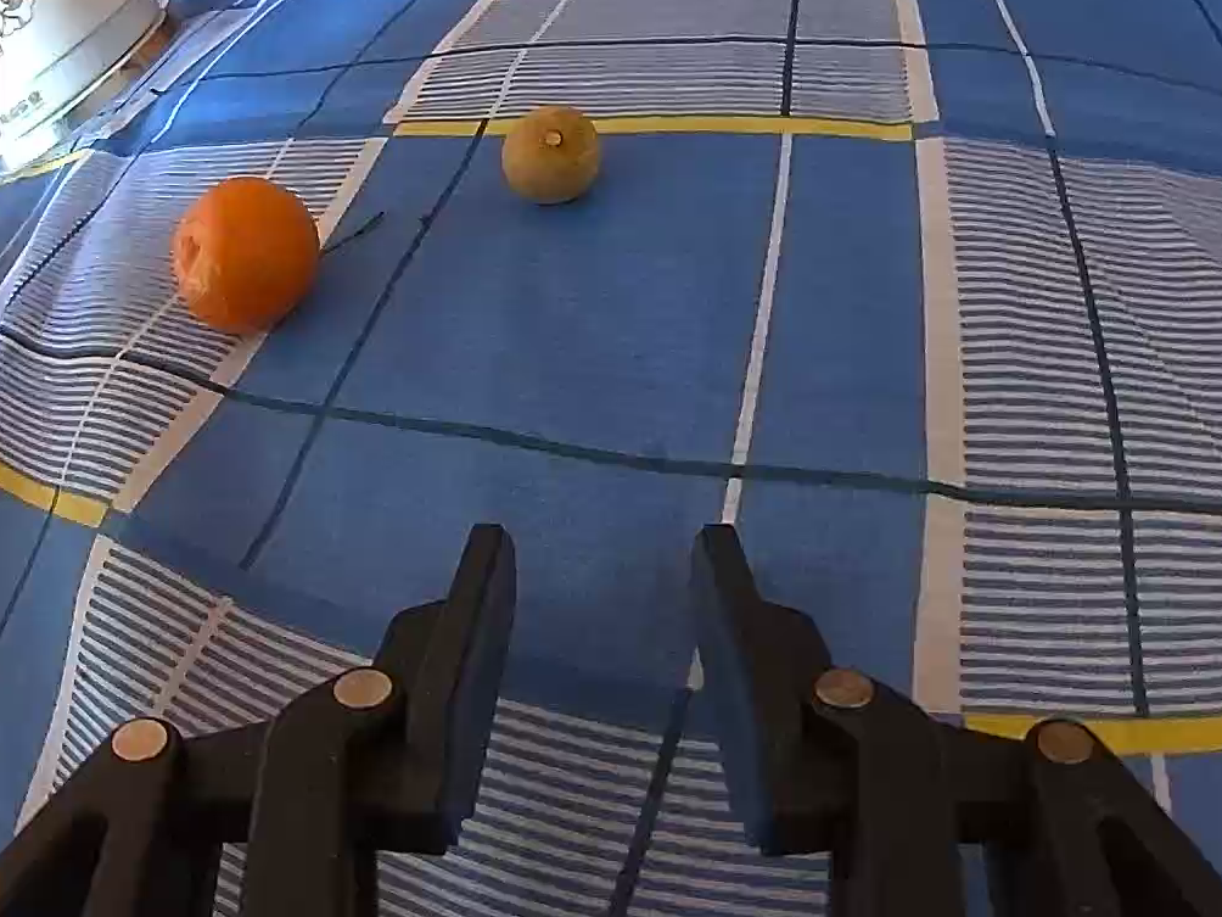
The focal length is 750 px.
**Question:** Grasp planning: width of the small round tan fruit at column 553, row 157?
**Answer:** 2.5 centimeters

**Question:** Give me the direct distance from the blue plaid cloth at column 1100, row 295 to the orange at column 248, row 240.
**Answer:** 20.4 centimeters

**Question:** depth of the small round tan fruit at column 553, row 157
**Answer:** 18.6 centimeters

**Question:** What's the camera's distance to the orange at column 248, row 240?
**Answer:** 17.0 centimeters

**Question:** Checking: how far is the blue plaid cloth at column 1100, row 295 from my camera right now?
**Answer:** 14.4 centimeters

